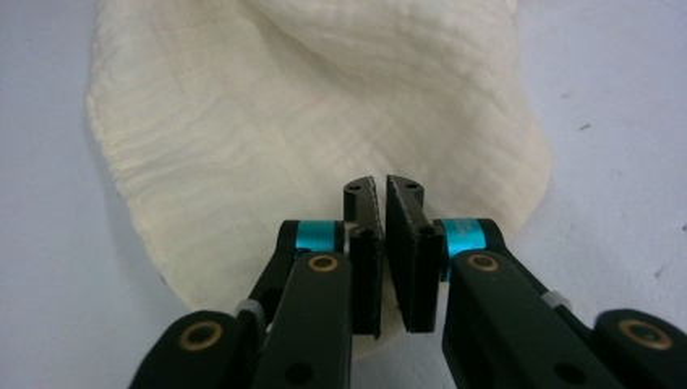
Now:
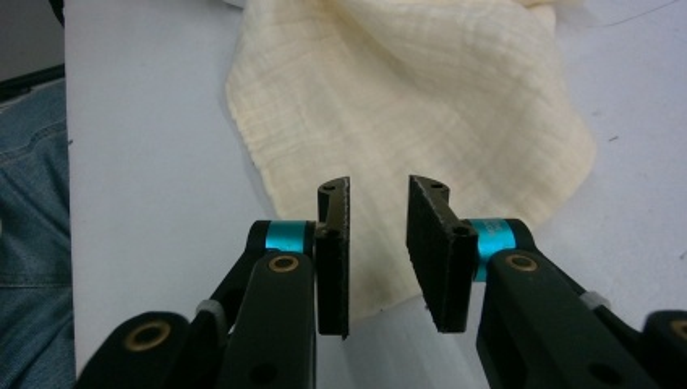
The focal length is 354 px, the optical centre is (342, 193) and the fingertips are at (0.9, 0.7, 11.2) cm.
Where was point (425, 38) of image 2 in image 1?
[349, 24]
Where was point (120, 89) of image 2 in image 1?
out of view
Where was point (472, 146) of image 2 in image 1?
[407, 159]
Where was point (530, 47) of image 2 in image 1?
[481, 32]
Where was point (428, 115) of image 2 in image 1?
[354, 122]
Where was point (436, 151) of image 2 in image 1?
[363, 165]
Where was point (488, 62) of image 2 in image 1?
[430, 54]
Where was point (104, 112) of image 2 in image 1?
out of view
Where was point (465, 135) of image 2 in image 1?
[399, 145]
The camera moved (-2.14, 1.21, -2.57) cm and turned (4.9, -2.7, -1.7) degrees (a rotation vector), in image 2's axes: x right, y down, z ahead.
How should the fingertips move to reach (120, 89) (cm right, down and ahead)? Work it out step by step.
In image 1: out of view, so can't triangulate
Depth ≈ 19.5 cm
Right of the camera ≈ -12.4 cm
Down from the camera ≈ -5.8 cm
Offset = (right, down, depth) - fingertips = (-12.4, -5.8, 19.5) - (0.9, 0.7, 11.2) = (-13.3, -6.5, 8.3) cm
If I closed now, would that point be between the fingertips? no
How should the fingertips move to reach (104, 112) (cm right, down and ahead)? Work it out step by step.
In image 1: out of view, so can't triangulate
Depth ≈ 18.7 cm
Right of the camera ≈ -12.8 cm
Down from the camera ≈ -4.4 cm
Offset = (right, down, depth) - fingertips = (-12.8, -4.4, 18.7) - (0.9, 0.7, 11.2) = (-13.7, -5.1, 7.5) cm
If I closed now, would that point be between the fingertips? no
